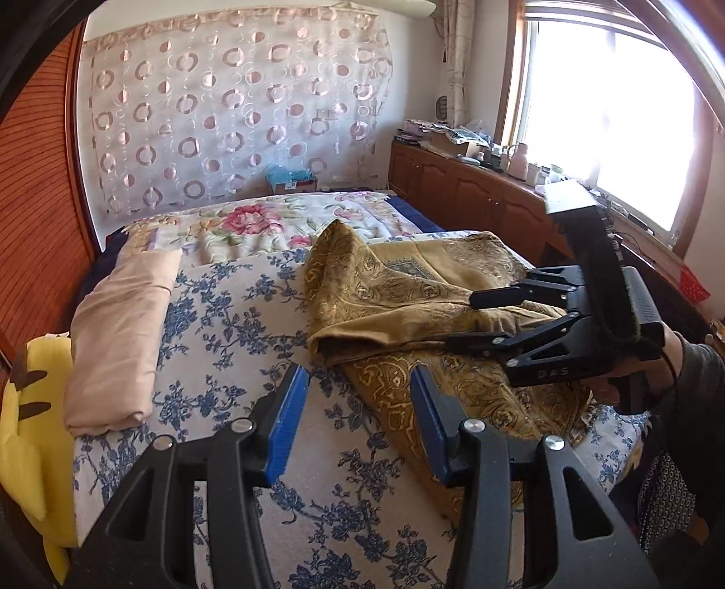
camera-to-bed at (236, 317) distance (feet):
0.9
line length the gold patterned cloth at (408, 290) to the bed at (236, 317) (feet):
0.6
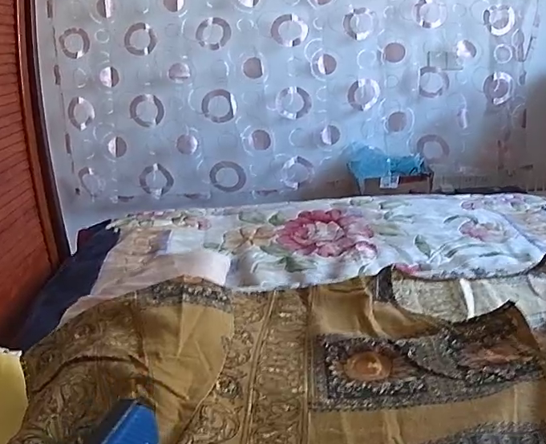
camera-to-point (191, 173) distance (feet):
7.2
line length point (185, 173) to the floral quilt at (331, 244) (feet):
3.7
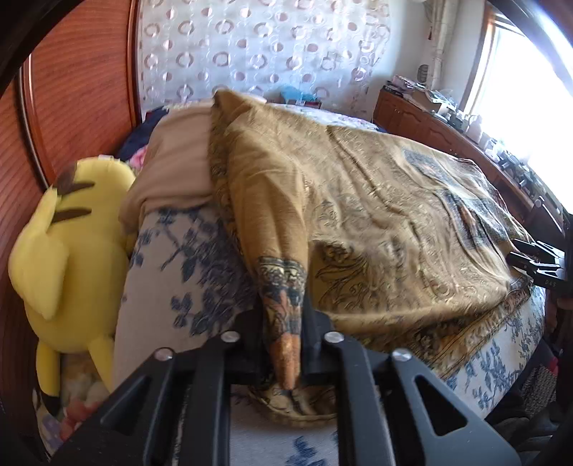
camera-to-golden-brown patterned cloth at (376, 222) distance (feet):
0.6
line length the golden-brown patterned cloth at (376, 222) to the blue-floral mattress sheet at (179, 280) (feet):
0.5
